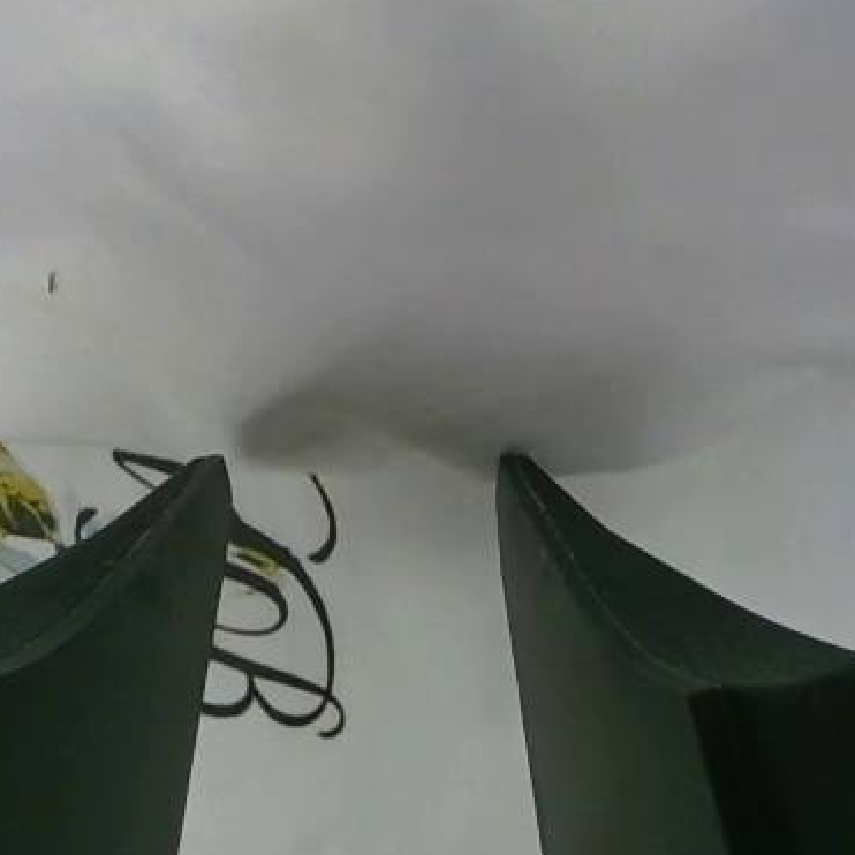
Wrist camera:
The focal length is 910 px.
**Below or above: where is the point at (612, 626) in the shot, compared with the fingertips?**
below

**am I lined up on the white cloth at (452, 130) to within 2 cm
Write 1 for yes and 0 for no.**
0

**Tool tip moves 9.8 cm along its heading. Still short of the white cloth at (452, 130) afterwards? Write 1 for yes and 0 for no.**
0

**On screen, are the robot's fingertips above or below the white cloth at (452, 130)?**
below

